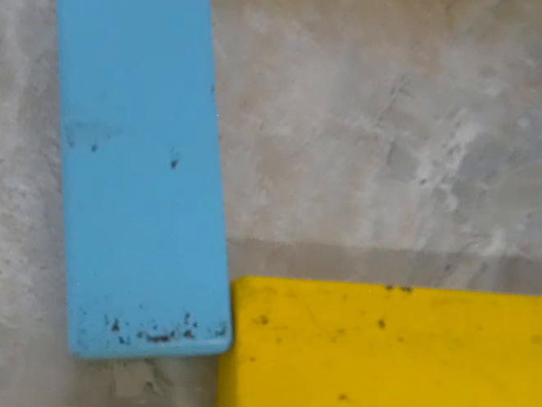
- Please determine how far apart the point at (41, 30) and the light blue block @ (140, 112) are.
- roughly 33 millimetres
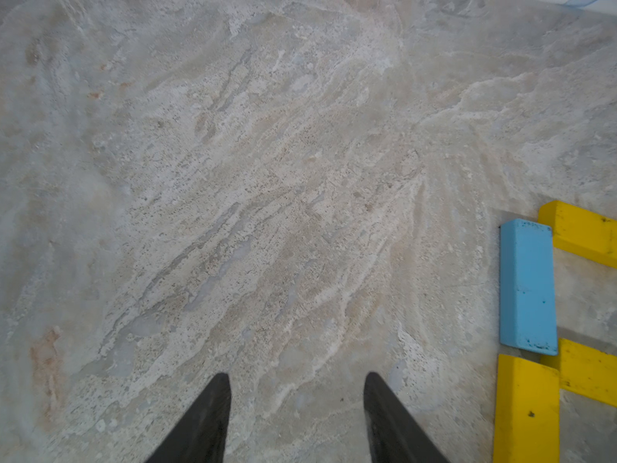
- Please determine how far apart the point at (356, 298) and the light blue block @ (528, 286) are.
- roughly 121 millimetres
